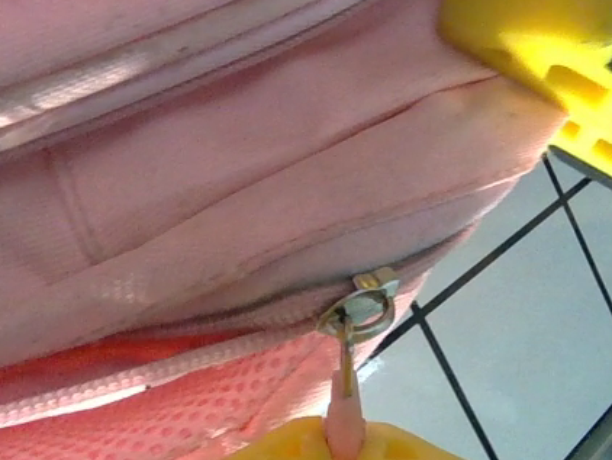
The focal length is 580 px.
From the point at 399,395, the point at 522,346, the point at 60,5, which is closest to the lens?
the point at 60,5

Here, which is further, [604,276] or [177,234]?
[604,276]

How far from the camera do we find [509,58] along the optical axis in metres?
0.099

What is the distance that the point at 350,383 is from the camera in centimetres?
9.3

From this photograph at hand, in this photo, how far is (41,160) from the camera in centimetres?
9.0

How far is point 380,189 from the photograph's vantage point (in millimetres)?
100

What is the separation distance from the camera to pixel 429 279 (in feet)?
0.751

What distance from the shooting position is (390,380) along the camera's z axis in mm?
216

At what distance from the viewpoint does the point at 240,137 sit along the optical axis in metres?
0.098

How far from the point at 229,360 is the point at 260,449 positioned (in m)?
0.026

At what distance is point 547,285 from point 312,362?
0.184 m

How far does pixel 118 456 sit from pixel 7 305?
33 millimetres

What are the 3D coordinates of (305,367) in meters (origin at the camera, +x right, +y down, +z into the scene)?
(0.000, 0.026, 0.108)

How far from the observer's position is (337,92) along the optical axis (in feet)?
0.334

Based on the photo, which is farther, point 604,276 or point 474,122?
point 604,276

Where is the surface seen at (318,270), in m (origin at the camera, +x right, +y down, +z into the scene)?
(0.002, 0.007, 0.098)

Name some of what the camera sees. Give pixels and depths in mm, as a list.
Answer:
- metal slider (360, 308): 100 mm

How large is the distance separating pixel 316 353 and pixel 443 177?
0.040 m
